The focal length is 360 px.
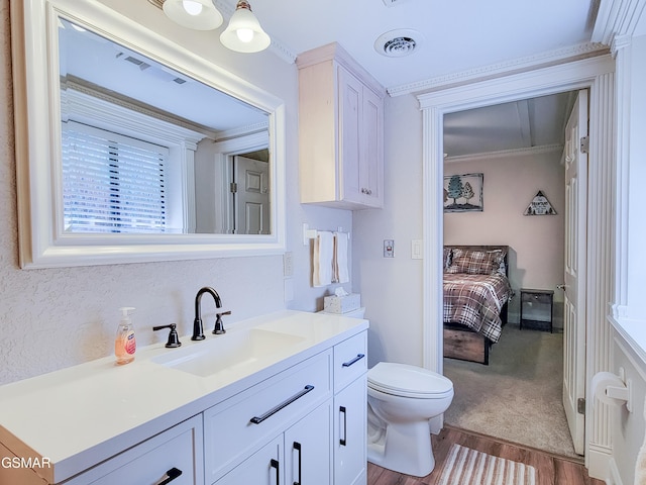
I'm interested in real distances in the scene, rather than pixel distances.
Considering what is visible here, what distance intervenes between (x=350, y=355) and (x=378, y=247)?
1.09m

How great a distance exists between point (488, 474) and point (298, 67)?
2.40m

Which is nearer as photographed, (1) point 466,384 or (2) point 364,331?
(2) point 364,331

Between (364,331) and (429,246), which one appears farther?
(429,246)

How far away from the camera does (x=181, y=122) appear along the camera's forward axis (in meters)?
1.42

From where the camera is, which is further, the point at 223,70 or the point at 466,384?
the point at 466,384

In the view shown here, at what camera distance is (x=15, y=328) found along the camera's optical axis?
3.13ft

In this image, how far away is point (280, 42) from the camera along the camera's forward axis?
1.80 m

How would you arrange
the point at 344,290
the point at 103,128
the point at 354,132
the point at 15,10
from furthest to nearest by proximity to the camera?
the point at 344,290
the point at 354,132
the point at 103,128
the point at 15,10

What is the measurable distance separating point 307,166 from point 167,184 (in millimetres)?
822

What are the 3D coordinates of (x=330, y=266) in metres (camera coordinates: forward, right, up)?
(2.17, 0.05, -0.14)

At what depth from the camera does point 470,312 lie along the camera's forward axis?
3.34 metres

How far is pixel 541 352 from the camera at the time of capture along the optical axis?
150 inches

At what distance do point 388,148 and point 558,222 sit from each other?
137 inches

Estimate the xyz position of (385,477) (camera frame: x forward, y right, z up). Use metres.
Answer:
(1.88, 0.33, -1.24)

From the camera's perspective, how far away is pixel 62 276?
1044mm

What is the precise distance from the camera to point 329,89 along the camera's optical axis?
1881mm

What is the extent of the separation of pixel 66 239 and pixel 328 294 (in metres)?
1.49

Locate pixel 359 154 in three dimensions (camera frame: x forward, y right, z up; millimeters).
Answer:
(2082, 215, 515)

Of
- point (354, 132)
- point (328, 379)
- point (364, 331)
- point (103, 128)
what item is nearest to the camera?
point (103, 128)

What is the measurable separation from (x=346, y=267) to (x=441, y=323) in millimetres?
718

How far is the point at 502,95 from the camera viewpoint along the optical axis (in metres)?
2.11

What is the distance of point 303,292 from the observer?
204 cm
